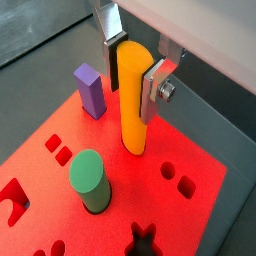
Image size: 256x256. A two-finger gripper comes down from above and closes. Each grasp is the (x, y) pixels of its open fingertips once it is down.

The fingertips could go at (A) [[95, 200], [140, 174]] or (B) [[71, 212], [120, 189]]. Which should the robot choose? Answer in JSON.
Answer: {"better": "B", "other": "finger_hits_object"}

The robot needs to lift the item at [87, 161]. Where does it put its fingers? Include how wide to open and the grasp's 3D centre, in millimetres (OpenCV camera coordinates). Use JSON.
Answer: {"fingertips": [[70, 206], [114, 166]], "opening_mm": 54, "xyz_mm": [-34, 46, 166]}

